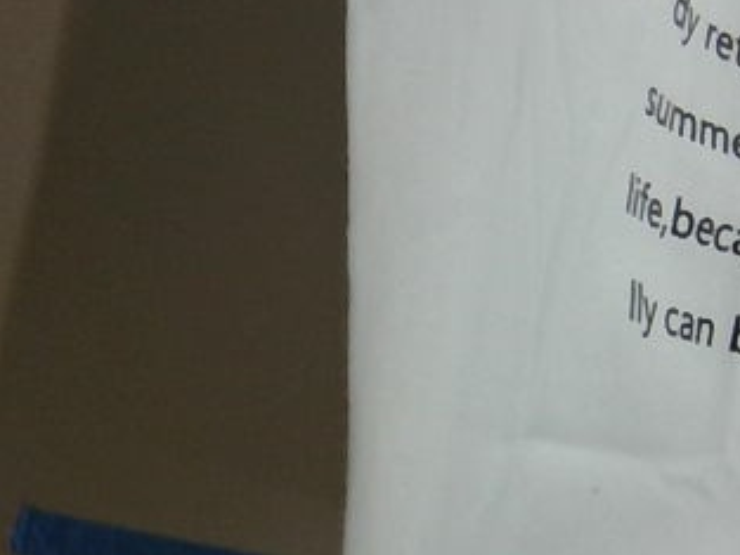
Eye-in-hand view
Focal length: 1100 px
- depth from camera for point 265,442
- Approximately 23.7 cm.
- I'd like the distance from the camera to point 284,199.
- Approximately 23.5 cm.
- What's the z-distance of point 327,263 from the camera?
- Approximately 24.0 cm.
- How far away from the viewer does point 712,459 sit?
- Approximately 26.2 cm.
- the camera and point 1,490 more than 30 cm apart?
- No.
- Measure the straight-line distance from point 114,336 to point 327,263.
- Approximately 4.9 cm.
